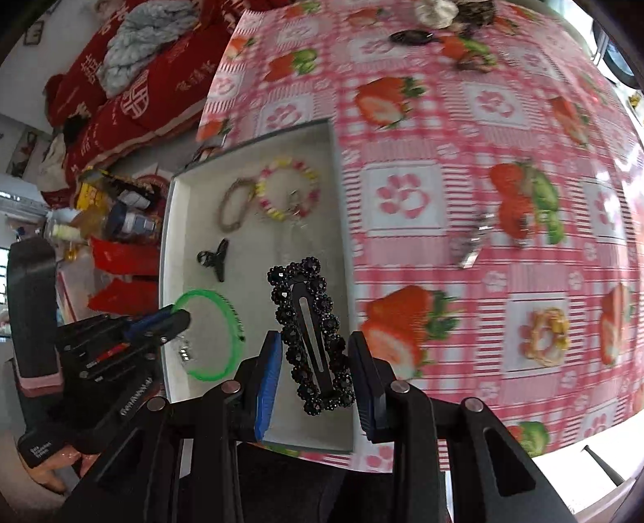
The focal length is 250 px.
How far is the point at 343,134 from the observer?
24.0cm

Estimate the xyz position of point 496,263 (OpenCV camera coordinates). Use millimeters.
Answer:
(146, -1, 175)

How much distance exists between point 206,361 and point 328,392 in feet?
0.431

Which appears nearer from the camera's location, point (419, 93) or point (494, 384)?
point (494, 384)

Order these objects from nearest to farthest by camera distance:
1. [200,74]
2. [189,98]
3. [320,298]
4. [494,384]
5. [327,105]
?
1. [320,298]
2. [494,384]
3. [327,105]
4. [200,74]
5. [189,98]

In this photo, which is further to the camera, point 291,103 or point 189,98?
point 189,98

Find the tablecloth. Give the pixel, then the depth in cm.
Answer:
[444, 119], 20.8 cm

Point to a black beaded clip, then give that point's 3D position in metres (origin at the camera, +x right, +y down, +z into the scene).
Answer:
(310, 337), at (-0.005, 0.036, 0.116)

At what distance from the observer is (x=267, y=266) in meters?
0.232

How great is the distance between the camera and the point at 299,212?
23.0 centimetres

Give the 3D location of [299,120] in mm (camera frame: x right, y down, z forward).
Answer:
(-25, -163, 261)

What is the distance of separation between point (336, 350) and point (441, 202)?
15.9 cm

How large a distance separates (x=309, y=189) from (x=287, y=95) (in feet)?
0.518

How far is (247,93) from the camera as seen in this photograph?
30.5 centimetres

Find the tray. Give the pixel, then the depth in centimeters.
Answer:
(173, 242), 26.4 centimeters

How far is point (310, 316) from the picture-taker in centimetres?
11.7

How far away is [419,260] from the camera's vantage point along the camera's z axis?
197 mm

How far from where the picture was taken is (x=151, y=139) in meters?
1.088

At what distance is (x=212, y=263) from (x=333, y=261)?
0.121 m

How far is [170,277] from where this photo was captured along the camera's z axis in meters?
0.255
